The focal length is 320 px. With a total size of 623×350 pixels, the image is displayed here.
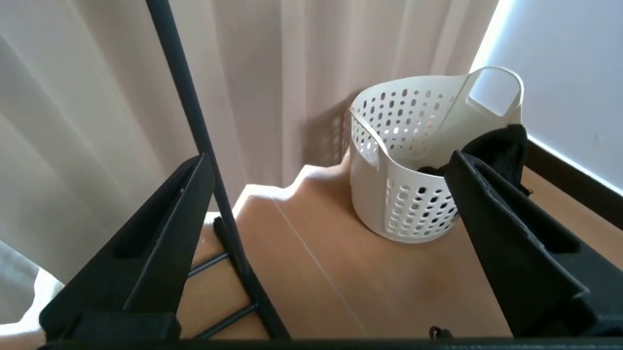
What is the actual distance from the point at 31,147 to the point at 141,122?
0.621 feet

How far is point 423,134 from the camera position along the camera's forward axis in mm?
998

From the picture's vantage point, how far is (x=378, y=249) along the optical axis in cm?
88.4

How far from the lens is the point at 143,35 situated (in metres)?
0.526

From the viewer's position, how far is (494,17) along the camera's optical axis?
101.5 centimetres

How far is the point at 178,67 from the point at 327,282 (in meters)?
0.631

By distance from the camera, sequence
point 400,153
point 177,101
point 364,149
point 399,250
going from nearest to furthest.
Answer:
point 177,101 → point 364,149 → point 399,250 → point 400,153

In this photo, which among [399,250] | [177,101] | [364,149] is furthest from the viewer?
[399,250]

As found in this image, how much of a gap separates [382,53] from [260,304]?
71.2cm

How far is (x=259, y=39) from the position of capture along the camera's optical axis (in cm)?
65.1

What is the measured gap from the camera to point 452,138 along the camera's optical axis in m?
0.945

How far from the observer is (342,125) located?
94.0 centimetres

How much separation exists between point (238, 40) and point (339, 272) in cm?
61.0

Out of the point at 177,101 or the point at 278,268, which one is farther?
the point at 278,268

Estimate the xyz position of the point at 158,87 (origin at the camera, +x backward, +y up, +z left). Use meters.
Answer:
(-0.601, 0.165, 0.285)

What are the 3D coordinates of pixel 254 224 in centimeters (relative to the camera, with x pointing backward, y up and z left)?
(-94.2, -14.9, 16.0)

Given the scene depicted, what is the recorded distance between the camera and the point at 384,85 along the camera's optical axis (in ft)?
2.901

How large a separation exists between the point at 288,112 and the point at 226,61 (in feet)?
0.631

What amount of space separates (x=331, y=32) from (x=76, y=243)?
2.479 feet

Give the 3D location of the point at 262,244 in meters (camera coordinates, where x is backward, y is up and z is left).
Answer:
(-0.895, -0.199, 0.130)

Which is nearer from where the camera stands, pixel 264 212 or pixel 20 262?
pixel 20 262

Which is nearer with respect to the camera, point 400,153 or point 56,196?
point 56,196

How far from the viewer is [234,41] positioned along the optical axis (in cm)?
66.1
